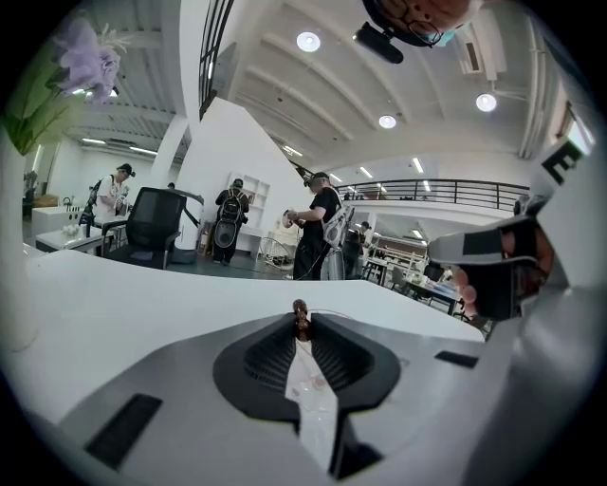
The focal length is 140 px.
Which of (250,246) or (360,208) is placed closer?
(250,246)

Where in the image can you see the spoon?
[300, 316]

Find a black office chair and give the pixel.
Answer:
[153, 223]

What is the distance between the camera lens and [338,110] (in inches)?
195.82

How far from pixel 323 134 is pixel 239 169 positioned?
5.937 metres

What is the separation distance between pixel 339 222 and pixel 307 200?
11.092ft

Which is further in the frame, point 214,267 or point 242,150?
point 242,150

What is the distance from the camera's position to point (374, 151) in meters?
5.891

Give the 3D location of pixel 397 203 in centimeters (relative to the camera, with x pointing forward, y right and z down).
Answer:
(451.5, 339.8, -139.5)

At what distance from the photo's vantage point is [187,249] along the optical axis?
1.932 metres

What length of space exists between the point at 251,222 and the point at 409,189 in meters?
6.105

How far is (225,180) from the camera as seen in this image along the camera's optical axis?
10.297ft

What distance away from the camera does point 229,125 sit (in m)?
2.855

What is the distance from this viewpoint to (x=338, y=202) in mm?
1416

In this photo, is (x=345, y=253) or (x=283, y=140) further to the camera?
(x=283, y=140)

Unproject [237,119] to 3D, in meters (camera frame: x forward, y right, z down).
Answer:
(2.896, -1.734, -3.263)

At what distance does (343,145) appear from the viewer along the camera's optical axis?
714.9cm

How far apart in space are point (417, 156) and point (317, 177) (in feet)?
20.019

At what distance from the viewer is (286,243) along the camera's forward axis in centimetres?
427.5
